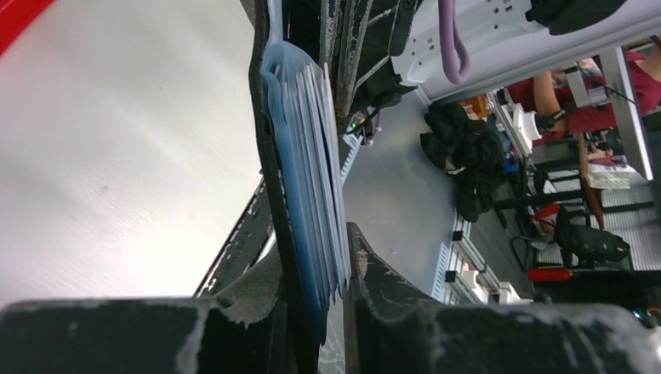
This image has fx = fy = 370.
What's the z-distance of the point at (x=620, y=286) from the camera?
3.76 meters
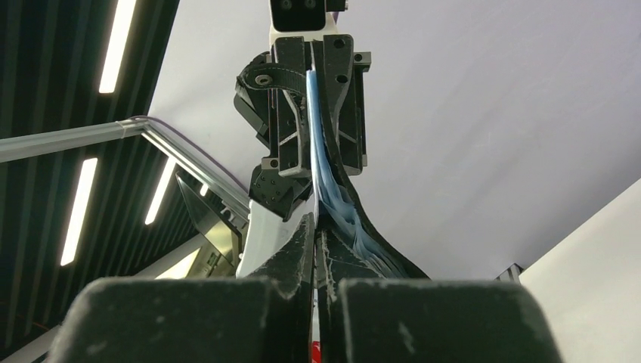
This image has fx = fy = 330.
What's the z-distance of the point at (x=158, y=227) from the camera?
3.86 meters
